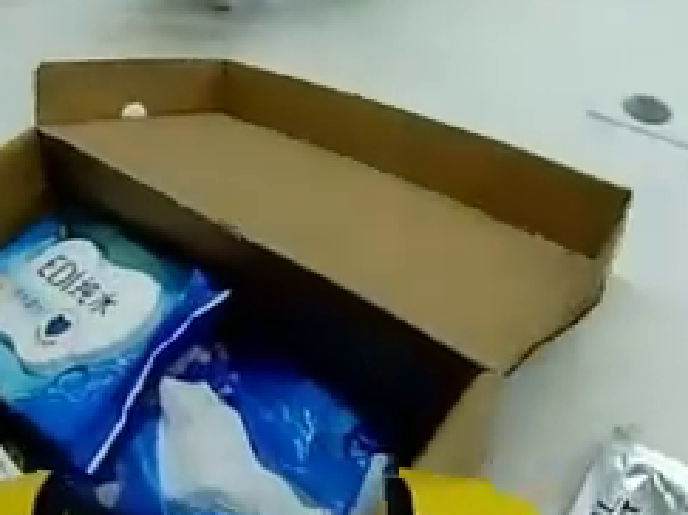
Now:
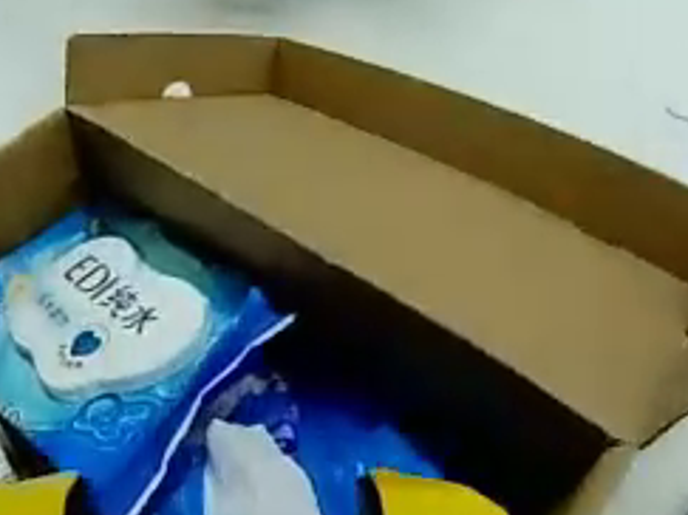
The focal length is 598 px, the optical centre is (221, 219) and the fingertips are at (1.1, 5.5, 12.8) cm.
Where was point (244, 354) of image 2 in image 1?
[188, 322]
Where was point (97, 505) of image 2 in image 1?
[68, 454]
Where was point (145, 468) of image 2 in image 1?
[108, 420]
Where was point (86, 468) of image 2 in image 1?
[59, 430]
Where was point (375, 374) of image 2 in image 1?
[299, 338]
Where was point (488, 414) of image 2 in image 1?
[387, 361]
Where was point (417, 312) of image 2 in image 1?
[335, 284]
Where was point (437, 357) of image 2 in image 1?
[350, 320]
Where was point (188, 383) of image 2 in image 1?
[143, 351]
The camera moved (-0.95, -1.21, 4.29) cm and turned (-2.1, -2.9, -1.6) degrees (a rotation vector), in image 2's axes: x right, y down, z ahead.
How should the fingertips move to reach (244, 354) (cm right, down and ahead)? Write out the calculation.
Match in image 1: (188, 322)
Lens distortion: small
Without the rotation = (188, 322) rotated by (2.1, 2.9, 1.6) degrees = (216, 299)
Shift in y = 299 - 354 = -55 px
Pixels from centre = 299 - 219 = 80 px
Depth = (focal length * move down - pixels from centre * move ahead) / shift = (598 * (-1.21) - 80 * 4.29) / (-55) = (-723.58 - 343.2) / (-55) = -1066.78 / (-55) = 19.4 cm
Right of the camera = (x - centre x) * depth / focal length = (244 - 221) * 19.4 / 598 = 0.7 cm
Down from the camera = (y - centre y) * depth / focal length = (354 - 219) * 19.4 / 598 = 4.4 cm
Offset = (right, down, depth) - fingertips = (0.7, 4.4, 19.4) - (1.1, 5.5, 12.8) = (-0.4, -1.1, 6.6) cm
Between the fingers? no
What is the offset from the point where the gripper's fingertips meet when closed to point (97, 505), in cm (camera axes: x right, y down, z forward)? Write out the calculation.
Match in image 1: (68, 454)
Lens distortion: too large to triangulate
Depth: about 17.5 cm
Right of the camera: about -4.0 cm
Down from the camera: about 9.3 cm
Offset = (right, down, depth) - fingertips = (-4.0, 9.3, 17.5) - (1.1, 5.5, 12.8) = (-5.1, 3.8, 4.7) cm
Between the fingers? no
